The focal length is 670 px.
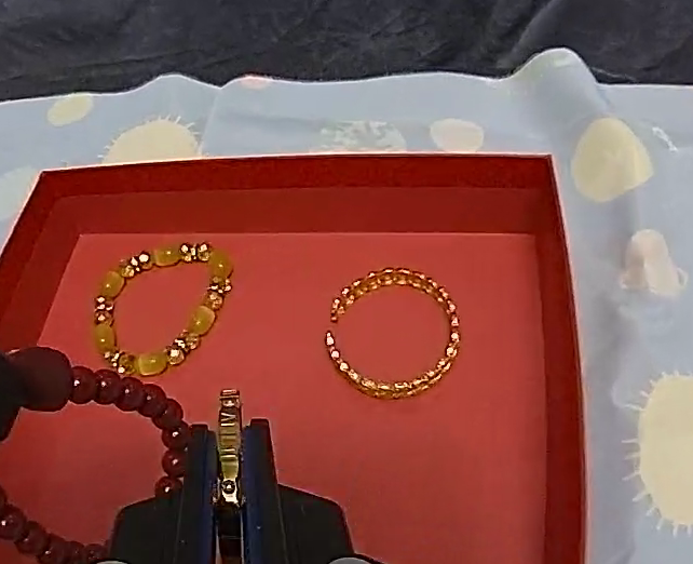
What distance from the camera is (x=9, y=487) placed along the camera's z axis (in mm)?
253

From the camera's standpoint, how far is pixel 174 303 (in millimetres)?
303

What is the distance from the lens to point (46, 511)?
9.70 inches

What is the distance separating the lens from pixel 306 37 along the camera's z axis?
2.605 ft

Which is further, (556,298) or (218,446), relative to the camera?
(556,298)

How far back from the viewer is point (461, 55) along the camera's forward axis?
798 millimetres

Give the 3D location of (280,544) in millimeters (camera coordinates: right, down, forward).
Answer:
(-8, 36, 87)

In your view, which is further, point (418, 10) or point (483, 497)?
point (418, 10)

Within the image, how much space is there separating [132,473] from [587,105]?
11.00 inches

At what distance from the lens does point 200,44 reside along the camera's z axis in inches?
32.03

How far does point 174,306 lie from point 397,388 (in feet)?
0.366

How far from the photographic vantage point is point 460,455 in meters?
0.247

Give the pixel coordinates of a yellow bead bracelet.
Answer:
(165, 309)

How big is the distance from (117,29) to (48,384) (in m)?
0.816

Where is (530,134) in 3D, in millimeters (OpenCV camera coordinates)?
(100, -77, 344)

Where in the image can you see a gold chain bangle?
[394, 348]

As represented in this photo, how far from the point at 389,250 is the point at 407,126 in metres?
0.086

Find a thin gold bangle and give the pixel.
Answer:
(228, 419)

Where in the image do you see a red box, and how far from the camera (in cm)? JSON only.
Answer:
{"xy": [567, 375], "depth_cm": 22.4}

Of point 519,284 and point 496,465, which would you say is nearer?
point 496,465

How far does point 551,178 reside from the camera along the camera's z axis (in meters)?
0.260
